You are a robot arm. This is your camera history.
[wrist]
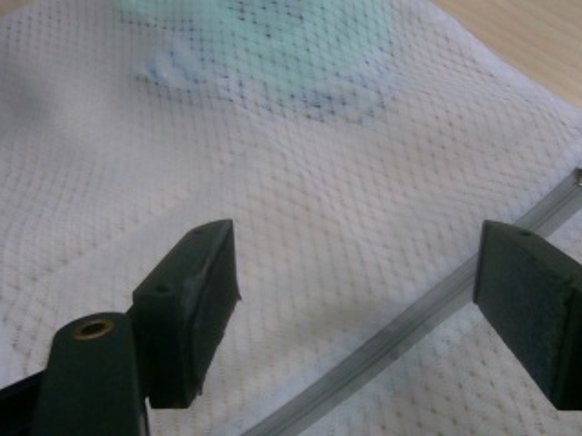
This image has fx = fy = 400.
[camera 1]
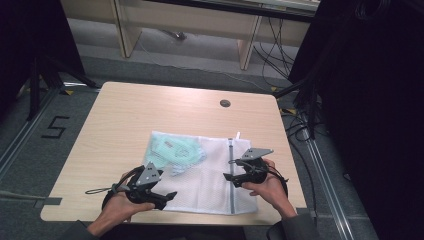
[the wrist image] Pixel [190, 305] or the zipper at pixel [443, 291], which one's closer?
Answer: pixel [190, 305]
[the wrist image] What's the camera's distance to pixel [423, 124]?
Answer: 20 cm
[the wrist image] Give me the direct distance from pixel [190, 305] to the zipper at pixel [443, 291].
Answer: 12 cm
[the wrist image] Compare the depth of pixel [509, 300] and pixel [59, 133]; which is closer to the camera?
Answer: pixel [509, 300]
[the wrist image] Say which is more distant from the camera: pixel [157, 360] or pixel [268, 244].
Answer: pixel [268, 244]
